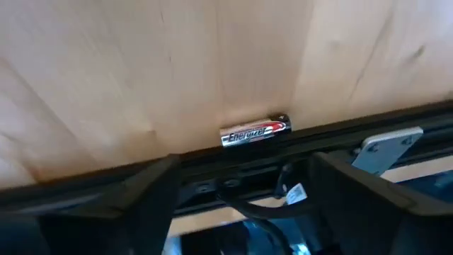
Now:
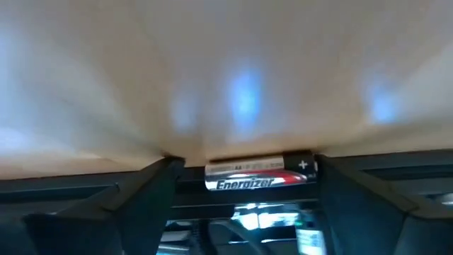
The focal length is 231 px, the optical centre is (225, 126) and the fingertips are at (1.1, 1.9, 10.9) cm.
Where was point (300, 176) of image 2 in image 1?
[281, 123]
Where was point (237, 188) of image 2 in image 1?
[243, 140]
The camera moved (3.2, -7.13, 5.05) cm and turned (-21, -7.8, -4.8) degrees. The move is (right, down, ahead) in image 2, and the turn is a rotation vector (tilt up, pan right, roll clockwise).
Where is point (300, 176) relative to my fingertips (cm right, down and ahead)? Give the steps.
In image 1: (281, 123)
Lens distortion: small
Corrected for the turn = (281, 123) rotated by (21, 7.8, 4.8) degrees = (325, 39)
Shift in y = 39 - 176 = -137 px
Pixels from centre = 39 - 126 = -87 px
Depth = (focal length * move down - pixels from centre * move ahead) / shift = (231 * (-7.13) - (-87) * 5.05) / (-137) = (-1647.03 - (-439.35)) / (-137) = -1207.68 / (-137) = 8.8 cm
Right of the camera = (x - centre x) * depth / focal length = (300 - 225) * 8.8 / 231 = 2.9 cm
Down from the camera = (y - centre y) * depth / focal length = (176 - 126) * 8.8 / 231 = 1.9 cm
From the fingertips = (right, down, depth) - fingertips = (2.9, 1.9, 8.8) - (1.1, 1.9, 10.9) = (1.8, 0.0, -2.1) cm
Between the fingers? yes
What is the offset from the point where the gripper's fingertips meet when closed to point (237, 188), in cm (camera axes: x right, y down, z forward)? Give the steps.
In image 1: (243, 140)
Lens distortion: small
Corrected for the turn = (243, 140) rotated by (21, 7.8, 4.8) degrees = (280, 55)
Shift in y = 55 - 188 = -133 px
Pixels from centre = 55 - 126 = -71 px
Depth = (focal length * move down - pixels from centre * move ahead) / shift = (231 * (-7.13) - (-71) * 5.05) / (-133) = (-1647.03 - (-358.55)) / (-133) = -1288.48 / (-133) = 9.7 cm
Right of the camera = (x - centre x) * depth / focal length = (237 - 225) * 9.7 / 231 = 0.5 cm
Down from the camera = (y - centre y) * depth / focal length = (188 - 126) * 9.7 / 231 = 2.6 cm
From the fingertips = (right, down, depth) - fingertips = (0.5, 2.6, 9.7) - (1.1, 1.9, 10.9) = (-0.6, 0.7, -1.2) cm
Between the fingers? yes
